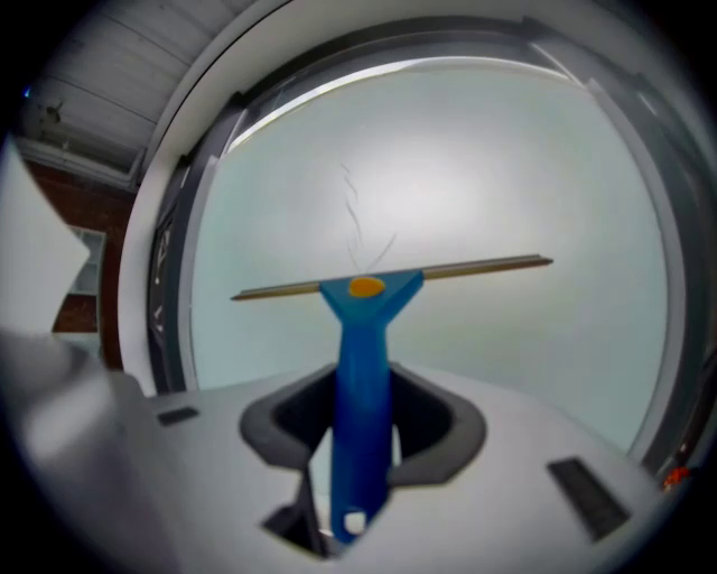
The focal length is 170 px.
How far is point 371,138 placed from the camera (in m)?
0.302

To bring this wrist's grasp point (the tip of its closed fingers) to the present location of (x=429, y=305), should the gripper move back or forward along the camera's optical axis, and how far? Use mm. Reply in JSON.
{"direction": "forward", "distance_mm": 137}

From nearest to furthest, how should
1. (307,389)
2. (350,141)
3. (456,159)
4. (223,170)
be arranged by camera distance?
(307,389) → (456,159) → (350,141) → (223,170)

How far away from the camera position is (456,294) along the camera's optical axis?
0.760ft

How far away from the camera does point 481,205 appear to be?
22.5cm

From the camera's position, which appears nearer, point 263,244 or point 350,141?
point 350,141

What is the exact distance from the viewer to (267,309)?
1.167 feet

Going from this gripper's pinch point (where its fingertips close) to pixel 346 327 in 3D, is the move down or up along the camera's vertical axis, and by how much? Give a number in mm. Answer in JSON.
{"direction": "up", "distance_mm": 25}

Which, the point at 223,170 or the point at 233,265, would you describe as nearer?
the point at 233,265

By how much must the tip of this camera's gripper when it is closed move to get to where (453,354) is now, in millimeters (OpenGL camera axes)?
(144, -56, -118)

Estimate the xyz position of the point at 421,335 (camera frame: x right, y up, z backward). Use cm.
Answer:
(9.1, -8.1, -24.3)

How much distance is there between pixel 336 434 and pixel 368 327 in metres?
0.063

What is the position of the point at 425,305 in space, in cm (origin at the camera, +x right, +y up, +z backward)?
(9.6, -3.5, -24.6)

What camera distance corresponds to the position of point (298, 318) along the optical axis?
12.69 inches

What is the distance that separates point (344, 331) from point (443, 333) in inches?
7.56

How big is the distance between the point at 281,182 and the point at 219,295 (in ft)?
1.300

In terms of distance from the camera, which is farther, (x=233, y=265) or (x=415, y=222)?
(x=233, y=265)

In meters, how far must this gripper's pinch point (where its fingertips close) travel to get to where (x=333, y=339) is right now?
0.198

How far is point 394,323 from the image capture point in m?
0.259

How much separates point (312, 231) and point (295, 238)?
0.147ft

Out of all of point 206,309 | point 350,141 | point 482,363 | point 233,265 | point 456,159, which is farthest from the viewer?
point 206,309

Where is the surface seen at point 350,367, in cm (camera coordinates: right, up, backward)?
(-0.7, -4.9, -9.1)

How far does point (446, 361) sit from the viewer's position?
227 mm

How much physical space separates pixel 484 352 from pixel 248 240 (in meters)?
0.578

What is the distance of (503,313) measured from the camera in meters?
0.205

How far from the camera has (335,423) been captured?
0.247ft

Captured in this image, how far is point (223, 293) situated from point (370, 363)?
1.809ft
